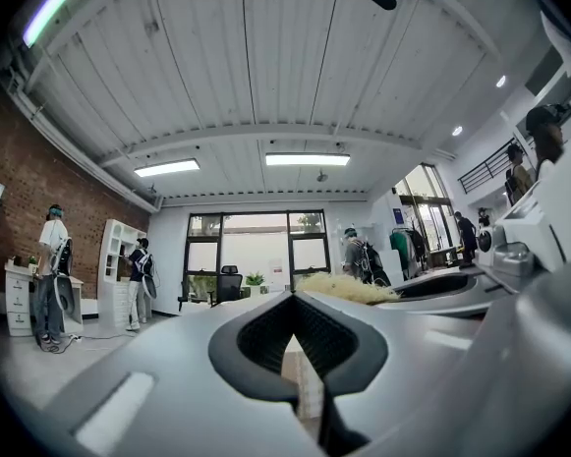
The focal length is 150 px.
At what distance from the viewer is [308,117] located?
1703mm

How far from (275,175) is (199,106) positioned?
192.9 cm

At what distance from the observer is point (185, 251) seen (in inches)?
138.66

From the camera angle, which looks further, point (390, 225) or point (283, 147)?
point (390, 225)

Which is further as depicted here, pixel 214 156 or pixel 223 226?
pixel 223 226

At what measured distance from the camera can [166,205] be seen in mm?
3501

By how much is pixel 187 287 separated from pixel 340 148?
468.7 centimetres

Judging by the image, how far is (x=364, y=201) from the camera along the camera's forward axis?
396.0 centimetres

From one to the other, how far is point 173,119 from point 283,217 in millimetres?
3213

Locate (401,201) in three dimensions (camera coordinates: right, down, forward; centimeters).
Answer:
(409.5, -89.0, 432.5)

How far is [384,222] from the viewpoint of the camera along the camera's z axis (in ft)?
12.44

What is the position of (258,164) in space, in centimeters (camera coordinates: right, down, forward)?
(-51.7, -122.0, 266.2)

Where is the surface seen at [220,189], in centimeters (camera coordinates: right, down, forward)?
(-160.4, -95.2, 341.5)

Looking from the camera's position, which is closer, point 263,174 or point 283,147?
point 283,147

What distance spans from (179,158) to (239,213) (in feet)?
6.81

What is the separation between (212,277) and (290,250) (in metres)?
2.10

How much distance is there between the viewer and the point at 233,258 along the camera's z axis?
3.67 meters

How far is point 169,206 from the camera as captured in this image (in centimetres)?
365.8

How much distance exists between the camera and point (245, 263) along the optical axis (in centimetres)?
364.9

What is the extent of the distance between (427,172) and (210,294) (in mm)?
9047

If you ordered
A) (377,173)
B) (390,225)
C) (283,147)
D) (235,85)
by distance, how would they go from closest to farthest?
(235,85) < (283,147) < (377,173) < (390,225)

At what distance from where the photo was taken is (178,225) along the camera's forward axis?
140.67 inches

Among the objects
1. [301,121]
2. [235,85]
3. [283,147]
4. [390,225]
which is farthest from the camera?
[390,225]
